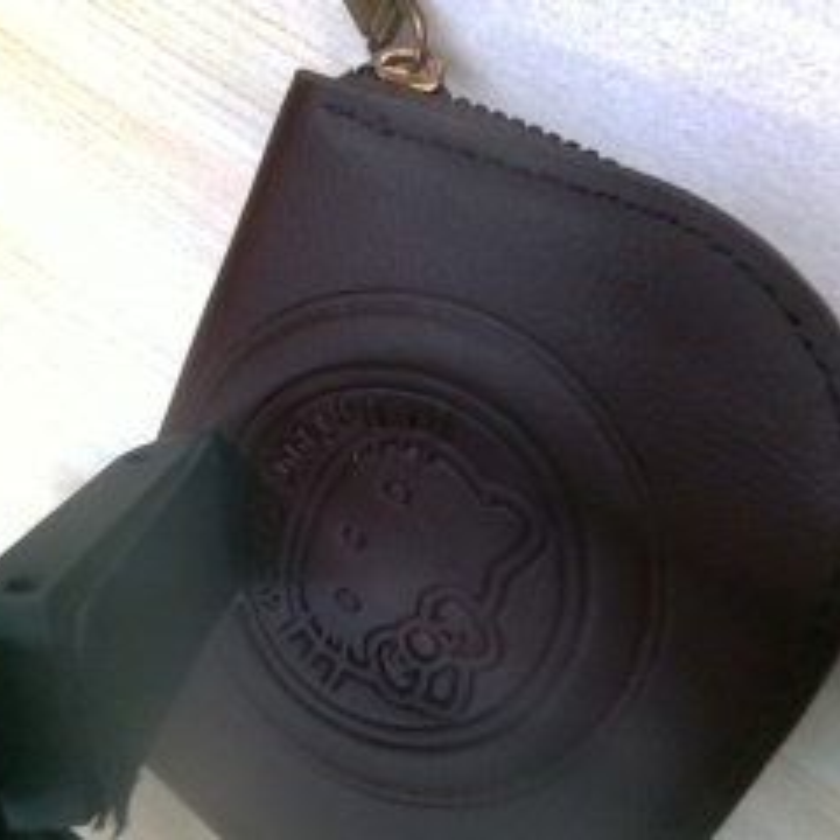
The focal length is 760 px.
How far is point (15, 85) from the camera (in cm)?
12.2
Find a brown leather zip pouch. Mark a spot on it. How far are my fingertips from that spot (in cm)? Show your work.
Where the fingertips would meet: pixel (523, 478), depth ~ 11.2 cm
Brown leather zip pouch: pixel (523, 376), depth ~ 8.2 cm
Ahead = object depth - fingertip depth = 8.2 - 11.2 = -3.0 cm
Right of the fingertips ~ -0.2 cm
Down from the fingertips ~ -1.3 cm
Total distance = sqrt(ahead**2 + right**2 + down**2) = sqrt((-3.0)**2 + (-0.2)**2 + (-1.3)**2) = 3.3 cm
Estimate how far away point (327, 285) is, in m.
0.087
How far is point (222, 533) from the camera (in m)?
0.087
